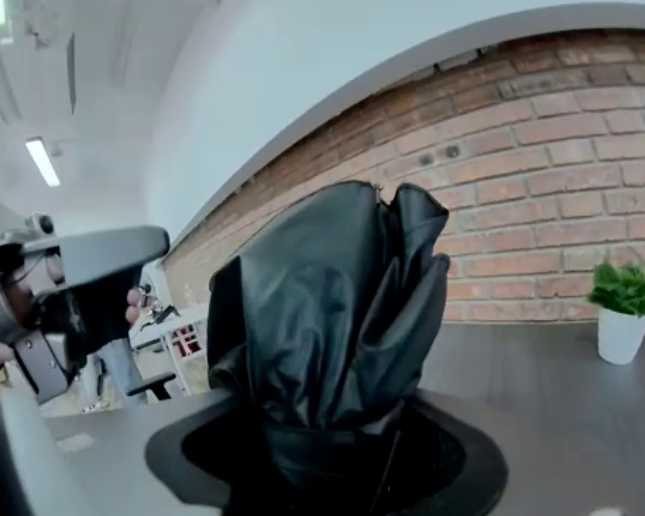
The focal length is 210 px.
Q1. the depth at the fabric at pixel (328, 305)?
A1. Its depth is about 7.7cm.

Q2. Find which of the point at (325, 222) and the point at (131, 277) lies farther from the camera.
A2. the point at (131, 277)

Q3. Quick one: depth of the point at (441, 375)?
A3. Looks like 32.1cm.

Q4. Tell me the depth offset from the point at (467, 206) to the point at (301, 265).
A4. That's about -37.1cm.

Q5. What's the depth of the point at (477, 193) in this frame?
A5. 43.2cm or so.

